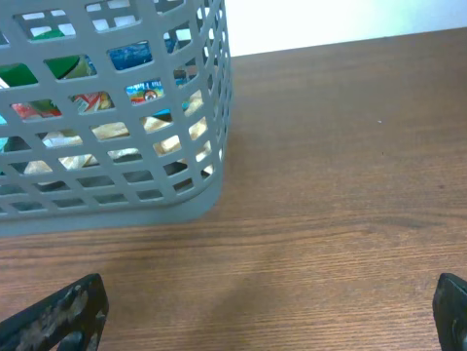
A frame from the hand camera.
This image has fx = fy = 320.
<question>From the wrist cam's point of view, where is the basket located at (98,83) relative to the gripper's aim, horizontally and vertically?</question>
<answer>Left: 4.0 inches, up: 1.7 inches</answer>
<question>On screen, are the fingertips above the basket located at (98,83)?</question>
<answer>No</answer>
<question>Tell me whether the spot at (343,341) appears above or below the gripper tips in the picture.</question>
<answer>Below</answer>
